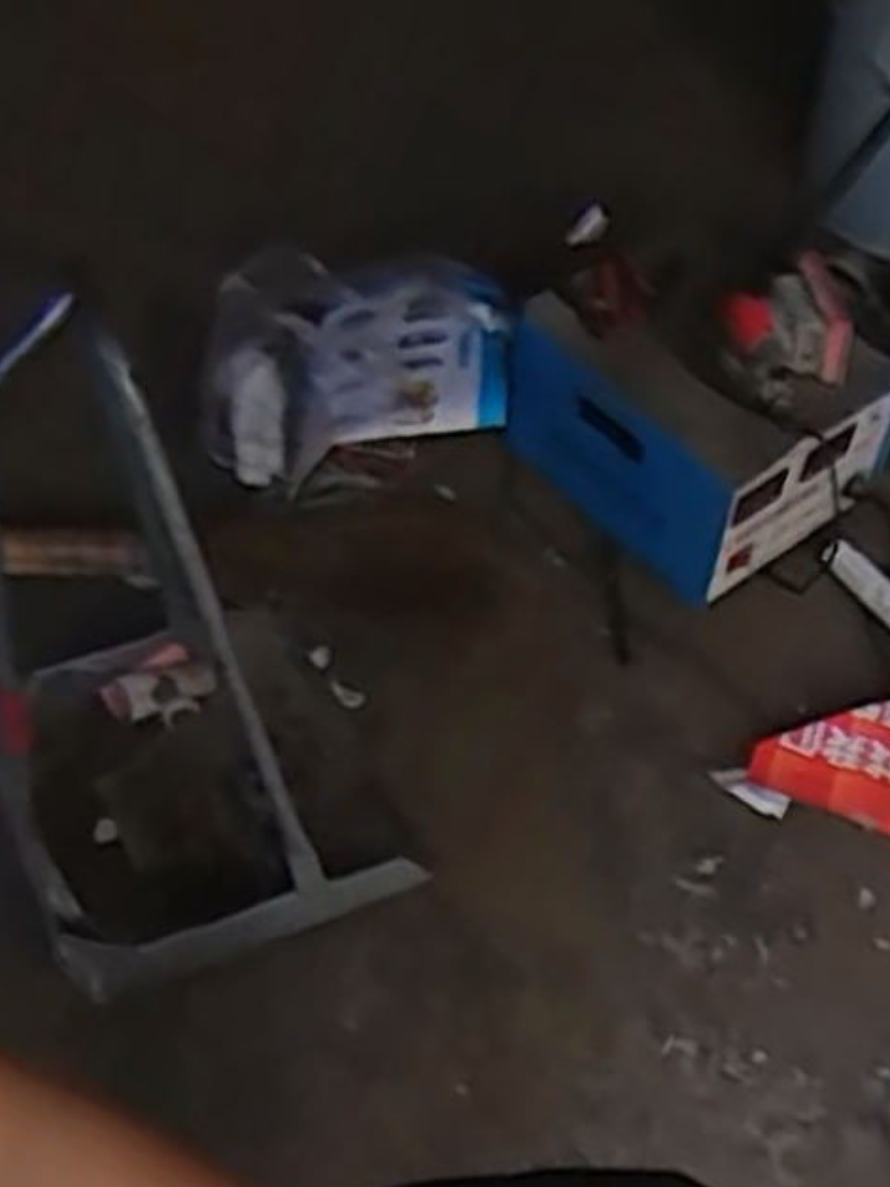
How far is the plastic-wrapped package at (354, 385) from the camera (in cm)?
144.0
